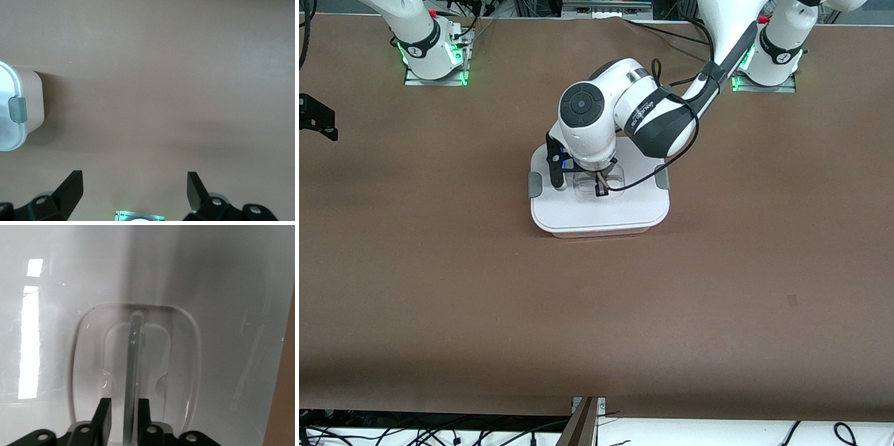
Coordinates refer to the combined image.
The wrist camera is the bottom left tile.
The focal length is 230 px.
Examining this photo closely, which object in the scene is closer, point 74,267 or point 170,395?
point 74,267

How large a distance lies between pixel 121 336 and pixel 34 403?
87 mm

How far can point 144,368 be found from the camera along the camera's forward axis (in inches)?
7.56

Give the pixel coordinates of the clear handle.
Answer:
[133, 358]

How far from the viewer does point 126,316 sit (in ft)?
0.583

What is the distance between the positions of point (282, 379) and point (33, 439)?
1.064 ft

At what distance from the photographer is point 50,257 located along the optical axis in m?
0.156

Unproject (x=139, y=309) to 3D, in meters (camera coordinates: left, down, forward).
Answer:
(0.006, -0.020, 0.177)

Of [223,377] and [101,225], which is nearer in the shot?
[101,225]

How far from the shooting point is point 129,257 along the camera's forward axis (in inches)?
6.48

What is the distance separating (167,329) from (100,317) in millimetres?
53

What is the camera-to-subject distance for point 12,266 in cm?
15.4

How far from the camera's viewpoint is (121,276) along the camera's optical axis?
0.167m

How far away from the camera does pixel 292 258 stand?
0.608ft

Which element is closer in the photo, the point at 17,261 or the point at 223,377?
the point at 17,261

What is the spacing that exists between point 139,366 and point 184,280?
0.247 feet

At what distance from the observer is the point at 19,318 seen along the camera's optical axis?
16.4 centimetres

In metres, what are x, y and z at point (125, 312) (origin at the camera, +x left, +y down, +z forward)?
(0.017, -0.017, 0.176)
